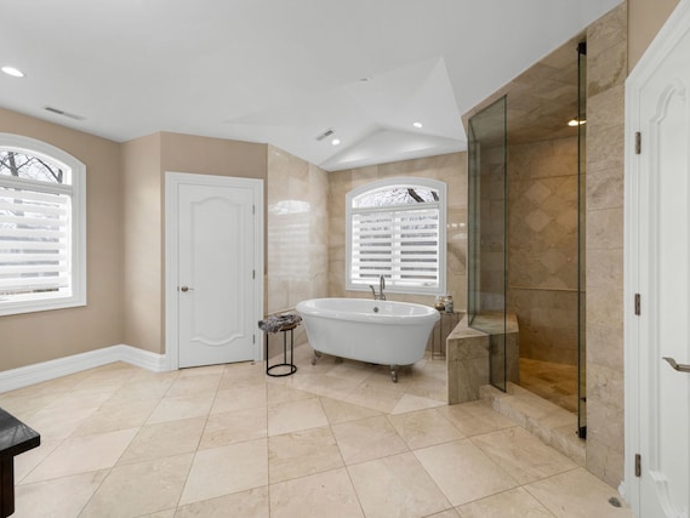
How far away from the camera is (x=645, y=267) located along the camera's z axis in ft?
5.11

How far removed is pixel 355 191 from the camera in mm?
4913

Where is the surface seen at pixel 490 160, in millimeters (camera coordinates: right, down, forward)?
(1352, -917, 3143)

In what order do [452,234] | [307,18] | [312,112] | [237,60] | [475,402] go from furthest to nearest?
[452,234] → [312,112] → [475,402] → [237,60] → [307,18]

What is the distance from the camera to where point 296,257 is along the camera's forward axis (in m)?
4.42

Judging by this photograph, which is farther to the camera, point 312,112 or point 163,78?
point 312,112

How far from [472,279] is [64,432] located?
3609mm

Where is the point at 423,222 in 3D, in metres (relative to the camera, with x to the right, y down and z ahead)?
(1.04, -0.49, 4.48)

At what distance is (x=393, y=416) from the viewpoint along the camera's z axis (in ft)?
8.63

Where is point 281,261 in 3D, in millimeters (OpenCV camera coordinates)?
(-805, 31, 4169)

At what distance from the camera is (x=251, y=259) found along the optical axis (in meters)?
3.85

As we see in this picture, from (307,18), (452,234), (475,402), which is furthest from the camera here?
(452,234)

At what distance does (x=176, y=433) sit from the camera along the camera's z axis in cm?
234

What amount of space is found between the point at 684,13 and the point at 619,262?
1.05 m

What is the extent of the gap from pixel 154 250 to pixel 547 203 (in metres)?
4.45

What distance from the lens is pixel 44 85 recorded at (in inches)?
101

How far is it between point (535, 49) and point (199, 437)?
345 cm

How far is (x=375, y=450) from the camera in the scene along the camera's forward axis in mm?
2169

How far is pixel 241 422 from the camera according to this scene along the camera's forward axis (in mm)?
2499

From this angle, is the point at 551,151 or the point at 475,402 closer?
the point at 475,402

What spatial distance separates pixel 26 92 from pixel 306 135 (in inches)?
97.9

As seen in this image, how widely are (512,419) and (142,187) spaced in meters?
4.23

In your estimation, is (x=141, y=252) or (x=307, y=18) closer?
(x=307, y=18)
